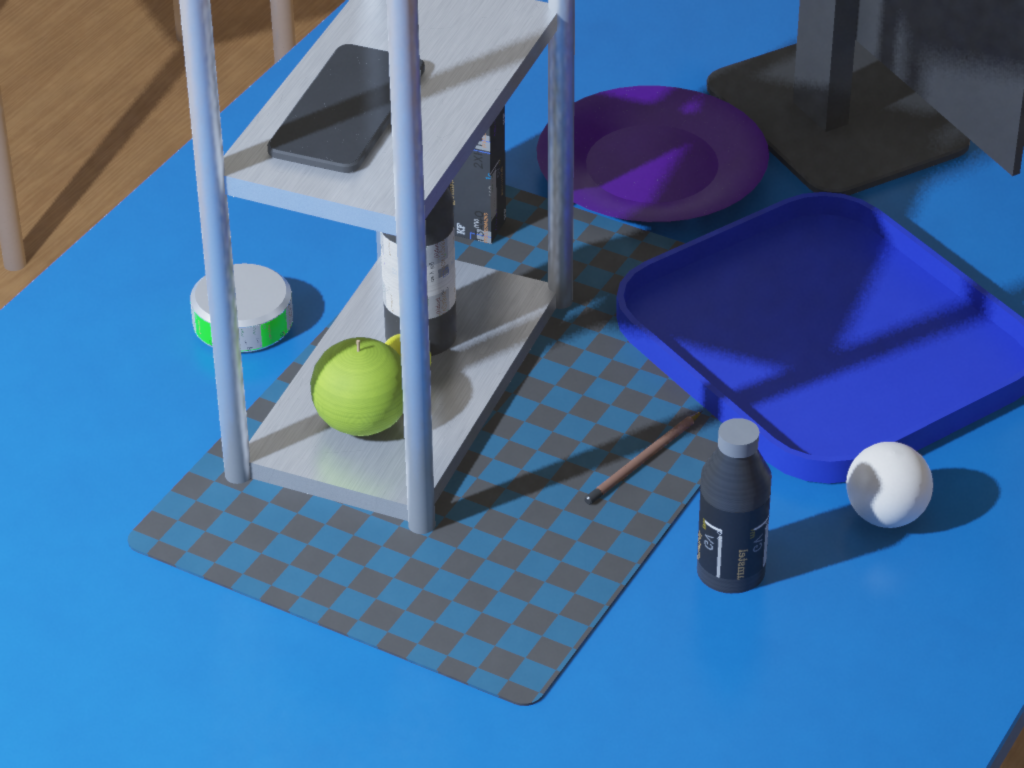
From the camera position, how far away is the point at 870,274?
98.67 inches

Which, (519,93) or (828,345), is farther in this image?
(519,93)

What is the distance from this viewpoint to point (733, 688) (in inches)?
84.32

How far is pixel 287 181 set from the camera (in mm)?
2118

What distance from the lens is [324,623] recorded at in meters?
2.192

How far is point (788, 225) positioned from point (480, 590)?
0.526 metres

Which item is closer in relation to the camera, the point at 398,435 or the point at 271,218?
the point at 398,435

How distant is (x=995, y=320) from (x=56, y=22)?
197.0 cm

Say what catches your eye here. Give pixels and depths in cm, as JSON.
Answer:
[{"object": "tray", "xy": [824, 332], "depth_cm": 244.7}, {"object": "bottle", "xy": [734, 511], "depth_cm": 216.2}]

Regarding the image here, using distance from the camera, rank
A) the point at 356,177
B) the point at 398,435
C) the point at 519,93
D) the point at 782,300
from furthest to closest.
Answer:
1. the point at 519,93
2. the point at 782,300
3. the point at 398,435
4. the point at 356,177

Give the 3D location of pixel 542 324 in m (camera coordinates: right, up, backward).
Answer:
(0.026, 0.050, -2.453)

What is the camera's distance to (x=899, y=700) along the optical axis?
2.131m

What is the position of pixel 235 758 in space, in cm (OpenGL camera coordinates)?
(-19.9, -27.0, -209.2)

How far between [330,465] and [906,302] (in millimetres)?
528

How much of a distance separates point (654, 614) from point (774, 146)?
23.82 inches

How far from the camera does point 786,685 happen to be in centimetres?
214.4

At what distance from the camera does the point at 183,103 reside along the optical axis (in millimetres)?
3908

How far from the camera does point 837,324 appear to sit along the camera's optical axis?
2.455m
